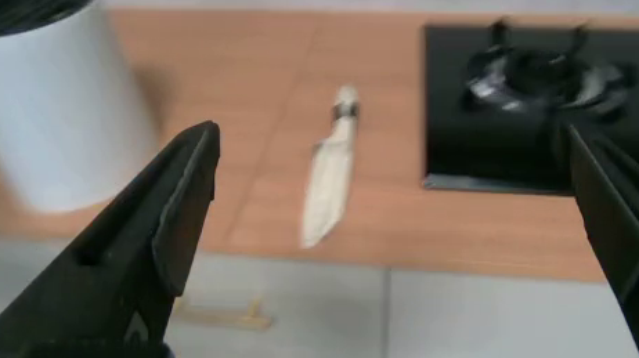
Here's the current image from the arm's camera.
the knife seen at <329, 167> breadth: 4.4 cm
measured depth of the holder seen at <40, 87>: 40.0 cm
